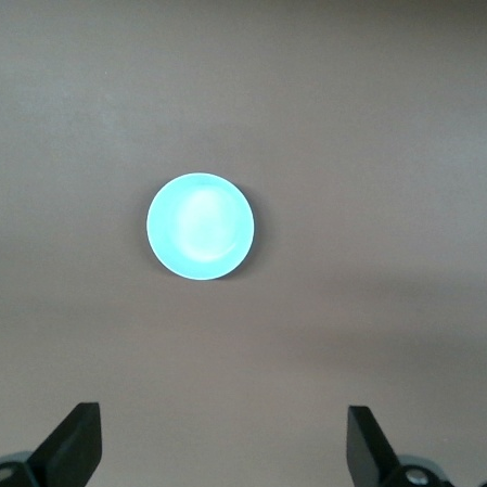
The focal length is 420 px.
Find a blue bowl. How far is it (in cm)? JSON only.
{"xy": [201, 228], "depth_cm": 50.5}
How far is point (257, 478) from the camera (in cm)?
56.6
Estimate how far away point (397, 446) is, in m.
0.552
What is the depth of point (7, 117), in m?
0.492
